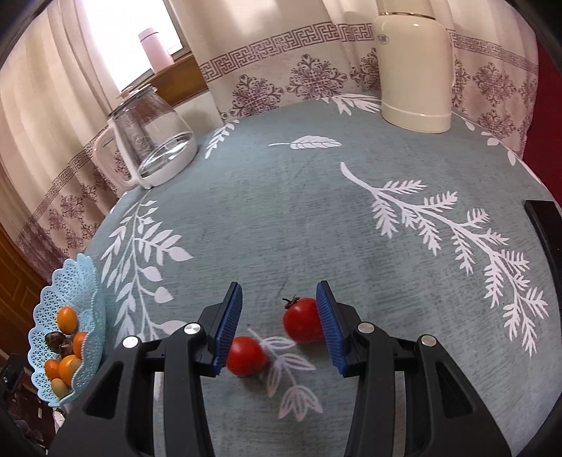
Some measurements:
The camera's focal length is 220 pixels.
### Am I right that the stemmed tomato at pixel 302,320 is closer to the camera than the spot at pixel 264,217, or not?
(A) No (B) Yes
B

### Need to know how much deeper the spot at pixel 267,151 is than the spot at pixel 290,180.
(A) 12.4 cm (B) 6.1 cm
B

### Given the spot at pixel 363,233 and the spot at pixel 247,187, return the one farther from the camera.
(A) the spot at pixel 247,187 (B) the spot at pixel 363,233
A

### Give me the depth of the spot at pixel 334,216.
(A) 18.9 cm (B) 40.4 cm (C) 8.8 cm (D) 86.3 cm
A

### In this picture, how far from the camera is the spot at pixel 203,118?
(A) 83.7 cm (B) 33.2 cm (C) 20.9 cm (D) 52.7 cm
D

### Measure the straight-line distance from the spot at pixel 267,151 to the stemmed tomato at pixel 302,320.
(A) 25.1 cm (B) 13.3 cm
A

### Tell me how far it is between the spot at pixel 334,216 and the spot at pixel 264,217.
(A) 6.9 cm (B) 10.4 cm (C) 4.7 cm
A

